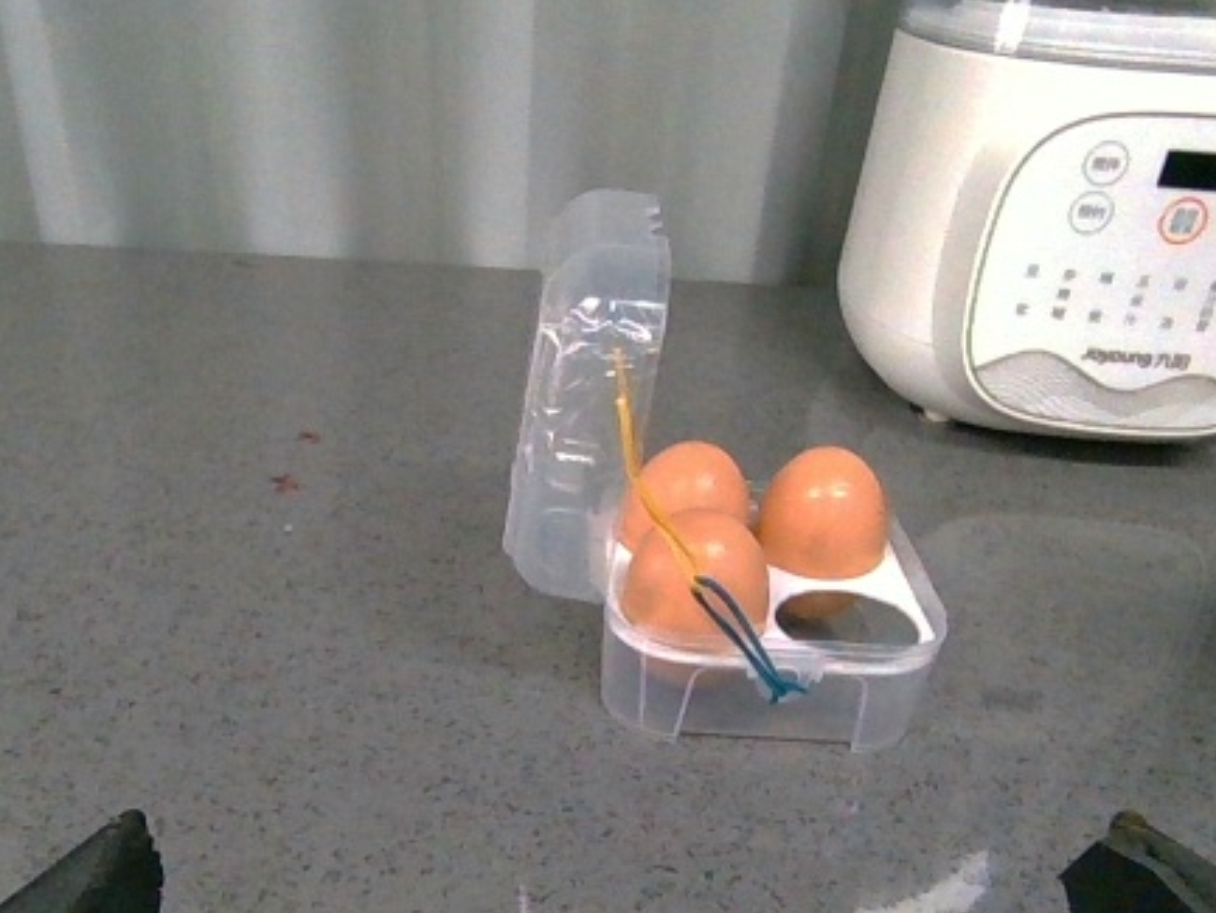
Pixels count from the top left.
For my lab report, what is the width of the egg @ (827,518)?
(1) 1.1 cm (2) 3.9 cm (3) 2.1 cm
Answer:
(2) 3.9 cm
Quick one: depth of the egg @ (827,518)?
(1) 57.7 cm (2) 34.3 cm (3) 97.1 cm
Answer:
(2) 34.3 cm
